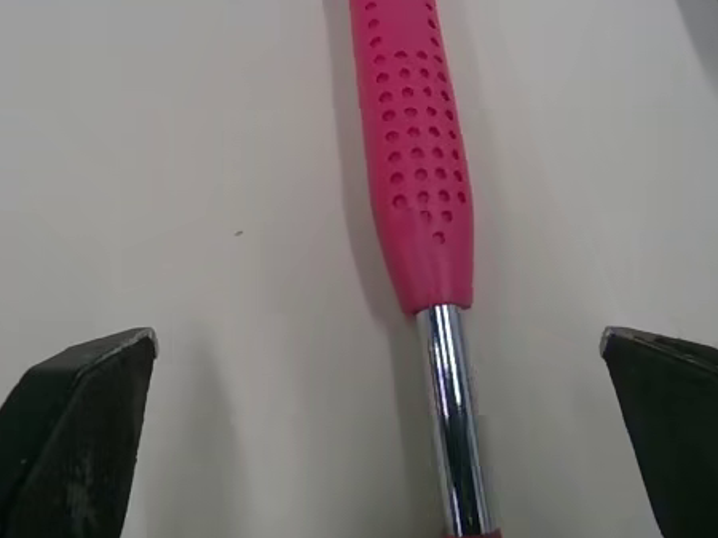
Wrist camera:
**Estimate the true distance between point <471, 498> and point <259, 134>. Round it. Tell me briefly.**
Best guess: 3 inches.

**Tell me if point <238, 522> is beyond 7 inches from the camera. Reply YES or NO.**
NO

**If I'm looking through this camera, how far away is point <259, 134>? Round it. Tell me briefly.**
The depth is 5 inches.

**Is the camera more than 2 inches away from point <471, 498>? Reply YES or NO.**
YES

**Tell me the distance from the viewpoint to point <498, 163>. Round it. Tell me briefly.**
About 6 inches.

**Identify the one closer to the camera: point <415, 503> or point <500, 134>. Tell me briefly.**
The closer one is point <415, 503>.

